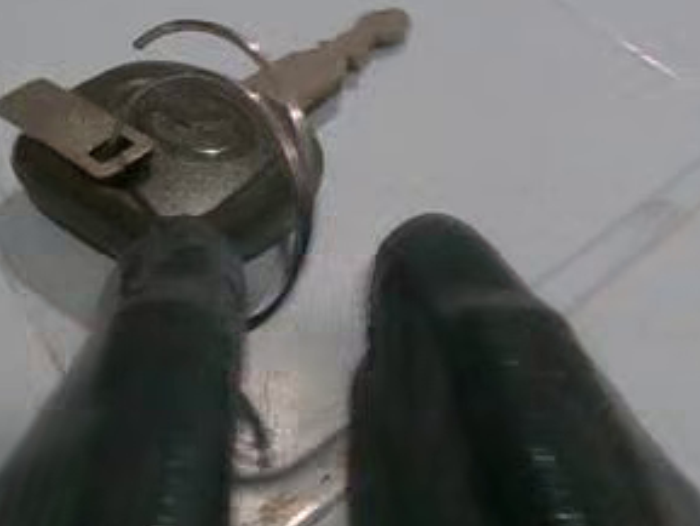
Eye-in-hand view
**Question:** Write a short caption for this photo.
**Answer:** Key with a dark round head and metal ring

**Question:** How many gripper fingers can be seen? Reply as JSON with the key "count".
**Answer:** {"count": 2}

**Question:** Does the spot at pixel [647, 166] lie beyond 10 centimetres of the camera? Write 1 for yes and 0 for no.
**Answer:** 1

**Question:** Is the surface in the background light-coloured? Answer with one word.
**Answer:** Yes

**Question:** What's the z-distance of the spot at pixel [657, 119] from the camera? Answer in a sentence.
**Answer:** From where the picture was taken, the spot at pixel [657, 119] is about 14.8 centimetres away.

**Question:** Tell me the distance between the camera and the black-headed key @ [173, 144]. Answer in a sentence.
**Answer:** Relative to the camera, the black-headed key @ [173, 144] sits at a depth of 12.2 centimetres.

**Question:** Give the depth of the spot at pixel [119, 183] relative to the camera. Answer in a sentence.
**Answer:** The camera's distance to the spot at pixel [119, 183] comes out to 11.6 centimetres.

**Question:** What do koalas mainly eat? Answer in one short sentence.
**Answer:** Koalas mainly eat eucalyptus leaves.

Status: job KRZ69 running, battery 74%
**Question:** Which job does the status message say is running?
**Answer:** KRZ69

